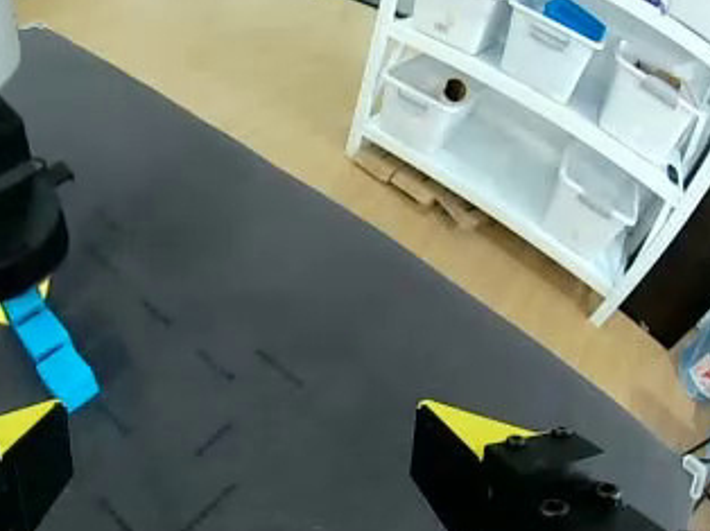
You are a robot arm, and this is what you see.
Q1. Would you say the point at column 496, row 299 lies more than 3.3m from where the camera is?
(A) Yes (B) No
A1. B

Q2. Say how much deeper the point at column 518, row 123 sits than the point at column 84, row 236.
(A) 13.7m (B) 1.4m (C) 6.4m (D) 3.0m
A2. B

Q3. What is the depth value of the point at column 172, row 414?
(A) 0.1m (B) 0.2m (C) 0.6m (D) 0.3m
A3. D

Q4. the point at column 270, row 360 or the point at column 455, row 254 nearer to camera
(A) the point at column 270, row 360 (B) the point at column 455, row 254
A4. A

Q5. Compute the depth of the point at column 362, row 57 in camera coordinates.
(A) 3.6m (B) 2.5m
A5. B

